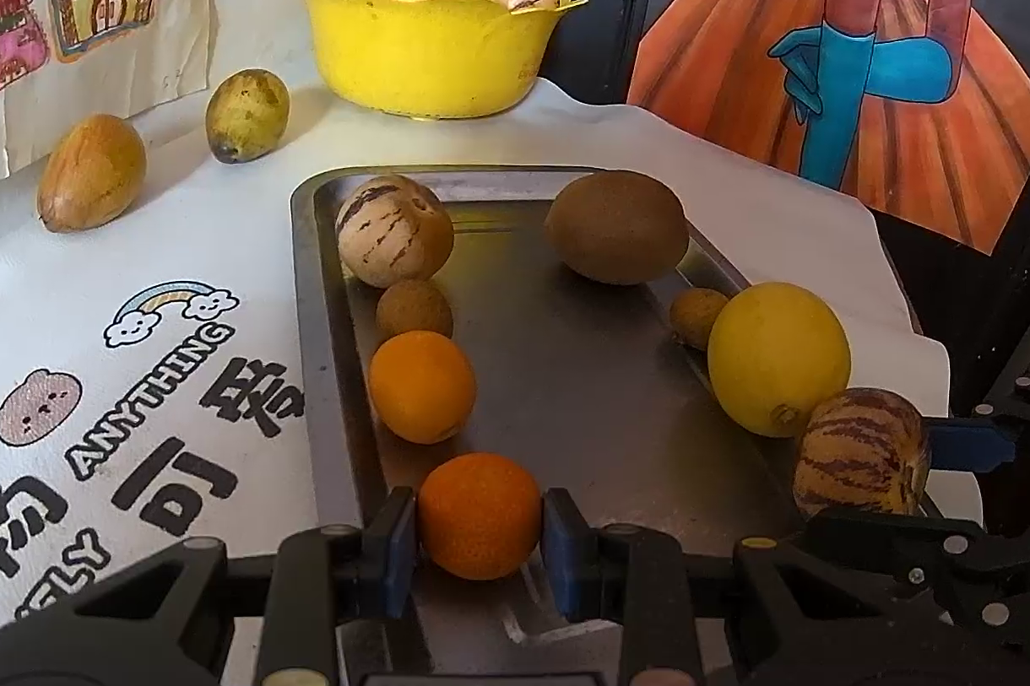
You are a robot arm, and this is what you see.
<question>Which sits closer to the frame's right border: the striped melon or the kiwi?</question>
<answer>the kiwi</answer>
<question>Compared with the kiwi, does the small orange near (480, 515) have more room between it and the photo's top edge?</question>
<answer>yes</answer>
